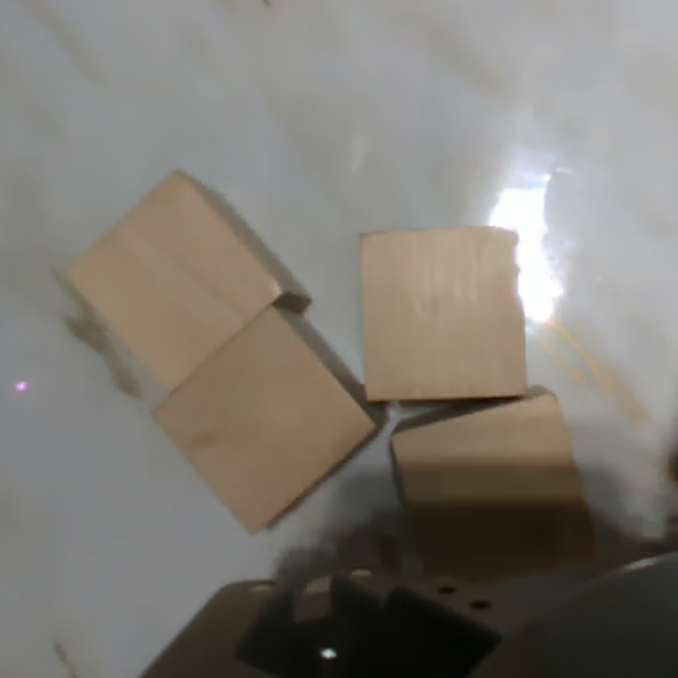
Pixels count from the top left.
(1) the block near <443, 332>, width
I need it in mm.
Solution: Just about 46 mm.
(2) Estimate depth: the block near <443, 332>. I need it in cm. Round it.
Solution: The depth is 25 cm.
